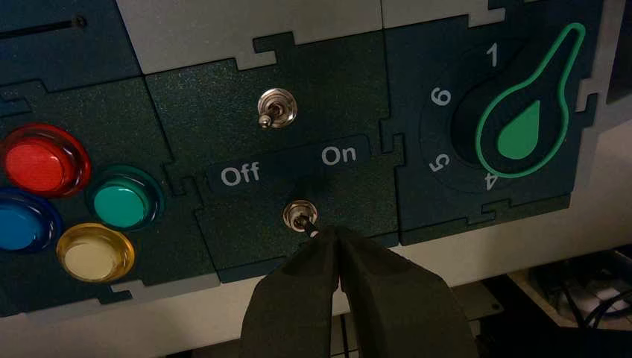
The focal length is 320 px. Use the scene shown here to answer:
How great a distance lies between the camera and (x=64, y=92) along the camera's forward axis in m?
0.13

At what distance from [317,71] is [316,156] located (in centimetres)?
3.9

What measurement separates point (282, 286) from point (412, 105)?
0.347 ft

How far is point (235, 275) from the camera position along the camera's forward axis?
0.574ft

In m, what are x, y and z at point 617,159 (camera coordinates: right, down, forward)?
(0.255, -0.018, 0.270)

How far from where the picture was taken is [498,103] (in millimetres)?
133

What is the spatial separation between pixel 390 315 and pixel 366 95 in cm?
9.9

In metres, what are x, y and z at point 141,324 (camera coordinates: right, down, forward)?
(-0.153, 0.127, 0.283)

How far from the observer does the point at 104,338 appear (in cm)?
28.5

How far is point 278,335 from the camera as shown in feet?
0.23

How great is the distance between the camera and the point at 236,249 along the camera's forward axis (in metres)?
0.17

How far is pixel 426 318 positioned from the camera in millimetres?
71

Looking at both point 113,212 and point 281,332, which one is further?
point 113,212

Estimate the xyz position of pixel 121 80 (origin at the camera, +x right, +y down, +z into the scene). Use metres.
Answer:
(-0.079, -0.041, 0.130)

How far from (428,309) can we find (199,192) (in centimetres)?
11.7

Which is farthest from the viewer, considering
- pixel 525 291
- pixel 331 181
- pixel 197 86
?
pixel 525 291

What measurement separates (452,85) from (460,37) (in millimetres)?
20

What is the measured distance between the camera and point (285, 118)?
0.475 feet

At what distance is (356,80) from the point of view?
0.14 metres

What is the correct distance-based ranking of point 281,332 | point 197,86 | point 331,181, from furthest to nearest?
point 331,181 → point 197,86 → point 281,332

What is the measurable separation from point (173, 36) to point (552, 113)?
0.16 meters

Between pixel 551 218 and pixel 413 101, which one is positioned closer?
pixel 413 101

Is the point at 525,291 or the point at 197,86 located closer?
the point at 197,86
